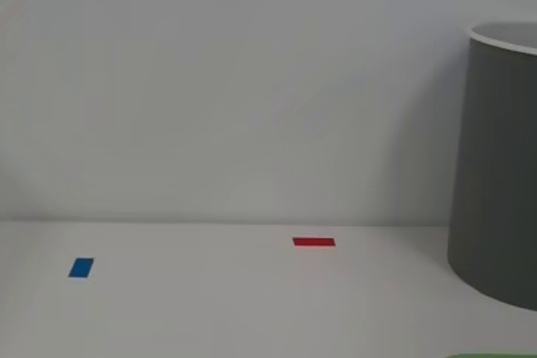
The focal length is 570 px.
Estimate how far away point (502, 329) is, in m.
0.497
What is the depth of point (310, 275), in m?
0.567
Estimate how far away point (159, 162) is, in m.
0.626
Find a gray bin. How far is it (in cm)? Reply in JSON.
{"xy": [526, 183], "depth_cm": 47.4}
